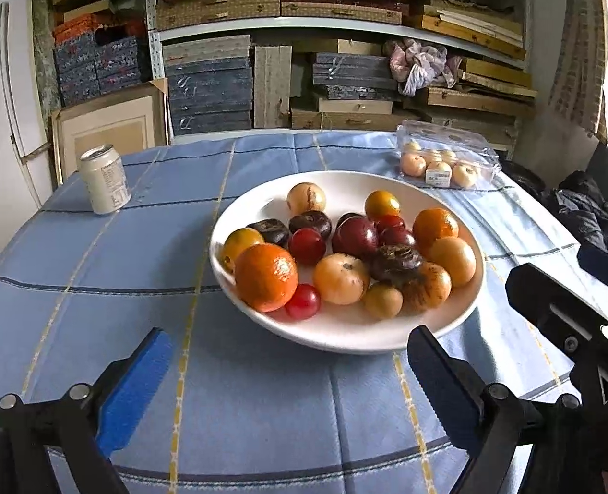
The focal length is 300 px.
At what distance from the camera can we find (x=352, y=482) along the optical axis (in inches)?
5.30

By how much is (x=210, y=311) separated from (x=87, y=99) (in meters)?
1.519

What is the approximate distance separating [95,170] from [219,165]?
210 millimetres

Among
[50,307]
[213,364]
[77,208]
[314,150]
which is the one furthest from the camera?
[314,150]

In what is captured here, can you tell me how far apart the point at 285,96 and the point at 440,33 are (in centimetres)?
80.7

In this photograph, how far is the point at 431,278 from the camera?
217 millimetres

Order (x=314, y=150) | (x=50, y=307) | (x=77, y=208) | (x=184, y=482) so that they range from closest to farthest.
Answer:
1. (x=184, y=482)
2. (x=50, y=307)
3. (x=77, y=208)
4. (x=314, y=150)

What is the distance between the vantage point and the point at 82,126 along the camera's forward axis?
3.291ft

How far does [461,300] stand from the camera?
0.214m

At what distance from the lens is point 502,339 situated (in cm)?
20.9

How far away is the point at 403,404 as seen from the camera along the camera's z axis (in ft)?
0.579

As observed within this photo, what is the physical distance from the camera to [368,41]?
115.6cm

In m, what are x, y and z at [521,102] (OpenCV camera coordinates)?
(1.174, -0.767, 1.115)

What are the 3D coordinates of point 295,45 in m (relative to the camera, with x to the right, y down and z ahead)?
(-0.030, -0.934, 1.142)

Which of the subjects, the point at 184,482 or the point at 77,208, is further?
the point at 77,208

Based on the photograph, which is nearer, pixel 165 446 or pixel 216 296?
pixel 165 446

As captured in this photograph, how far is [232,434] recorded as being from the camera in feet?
0.520

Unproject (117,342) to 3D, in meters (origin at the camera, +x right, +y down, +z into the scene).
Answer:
(-0.156, 0.081, 0.204)

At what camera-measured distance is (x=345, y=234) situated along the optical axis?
0.803 ft

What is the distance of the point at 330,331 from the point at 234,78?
49.86 inches

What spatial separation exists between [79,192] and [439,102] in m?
1.347

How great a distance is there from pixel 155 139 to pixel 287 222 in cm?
109.9

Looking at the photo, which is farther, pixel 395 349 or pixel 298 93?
pixel 298 93
